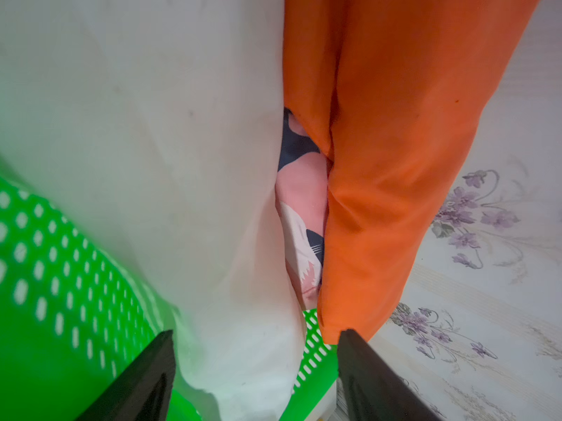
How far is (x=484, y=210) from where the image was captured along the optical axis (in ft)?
0.755

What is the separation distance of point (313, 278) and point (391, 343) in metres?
0.334

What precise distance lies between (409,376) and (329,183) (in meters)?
0.477

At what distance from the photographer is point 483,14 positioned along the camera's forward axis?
0.316ft

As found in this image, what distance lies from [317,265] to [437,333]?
266 mm

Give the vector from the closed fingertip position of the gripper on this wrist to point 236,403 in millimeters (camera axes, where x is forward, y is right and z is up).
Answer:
(61, -22, -72)

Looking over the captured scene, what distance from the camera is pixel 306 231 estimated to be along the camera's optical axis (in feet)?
0.609

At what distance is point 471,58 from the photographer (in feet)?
0.349

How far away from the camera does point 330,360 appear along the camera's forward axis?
0.231 metres

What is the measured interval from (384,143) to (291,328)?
11.9cm

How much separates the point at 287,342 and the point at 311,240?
72 mm

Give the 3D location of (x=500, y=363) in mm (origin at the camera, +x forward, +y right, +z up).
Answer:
(309, 261, -172)

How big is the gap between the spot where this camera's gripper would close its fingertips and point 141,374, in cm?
4.4

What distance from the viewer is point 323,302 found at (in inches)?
8.42

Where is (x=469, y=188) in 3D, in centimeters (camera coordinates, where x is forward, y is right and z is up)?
(22.8, 16.8, 1.9)

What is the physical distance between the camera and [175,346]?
11.9 centimetres

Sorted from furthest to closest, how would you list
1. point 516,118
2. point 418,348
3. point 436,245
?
point 418,348 > point 436,245 > point 516,118

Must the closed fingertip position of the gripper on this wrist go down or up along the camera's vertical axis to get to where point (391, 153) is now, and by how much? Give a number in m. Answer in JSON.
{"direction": "up", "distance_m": 0.077}

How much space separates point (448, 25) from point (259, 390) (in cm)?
20.5

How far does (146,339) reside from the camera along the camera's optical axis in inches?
4.76

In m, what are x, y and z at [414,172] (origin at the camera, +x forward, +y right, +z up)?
(0.133, 0.070, 0.019)

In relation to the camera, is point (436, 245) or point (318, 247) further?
point (436, 245)

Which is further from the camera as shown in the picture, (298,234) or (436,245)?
(436,245)

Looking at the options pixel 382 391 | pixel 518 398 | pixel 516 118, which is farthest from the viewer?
pixel 518 398

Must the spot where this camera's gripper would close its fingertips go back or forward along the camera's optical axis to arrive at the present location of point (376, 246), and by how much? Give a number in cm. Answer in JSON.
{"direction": "forward", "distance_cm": 6.4}

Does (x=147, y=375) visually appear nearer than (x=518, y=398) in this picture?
Yes

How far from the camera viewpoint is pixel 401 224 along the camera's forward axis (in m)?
0.149
